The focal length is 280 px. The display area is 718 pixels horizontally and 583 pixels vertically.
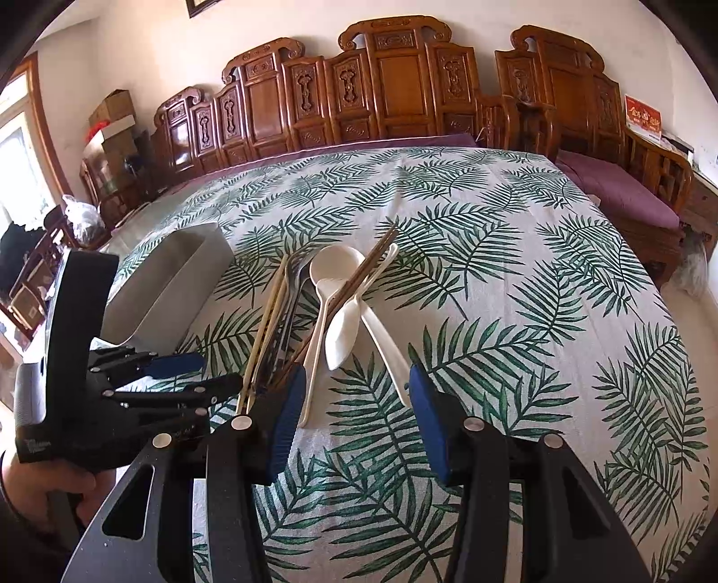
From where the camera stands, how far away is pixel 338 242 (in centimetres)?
32.4

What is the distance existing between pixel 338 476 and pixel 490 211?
34.8 centimetres

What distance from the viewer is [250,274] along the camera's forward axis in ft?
1.028

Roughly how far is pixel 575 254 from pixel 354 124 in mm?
1183

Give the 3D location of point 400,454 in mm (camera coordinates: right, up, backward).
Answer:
(27, -94, -152)

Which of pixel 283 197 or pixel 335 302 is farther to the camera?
pixel 283 197

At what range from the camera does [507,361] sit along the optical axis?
0.595 ft

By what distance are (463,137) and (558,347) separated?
1110 millimetres

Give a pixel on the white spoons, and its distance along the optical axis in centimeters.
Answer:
[341,323], 20.5 centimeters

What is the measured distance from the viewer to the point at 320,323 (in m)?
0.218

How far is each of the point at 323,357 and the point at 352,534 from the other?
134mm

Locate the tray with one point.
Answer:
(171,278)

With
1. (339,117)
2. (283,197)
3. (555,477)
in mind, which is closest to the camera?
(555,477)

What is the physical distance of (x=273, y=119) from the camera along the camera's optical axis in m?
1.155

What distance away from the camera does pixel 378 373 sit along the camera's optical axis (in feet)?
0.644

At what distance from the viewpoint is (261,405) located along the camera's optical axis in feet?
0.279

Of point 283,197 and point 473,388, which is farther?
point 283,197

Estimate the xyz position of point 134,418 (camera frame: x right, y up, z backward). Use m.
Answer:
(-0.110, -0.057, -0.094)

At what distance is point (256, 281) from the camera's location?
301 mm
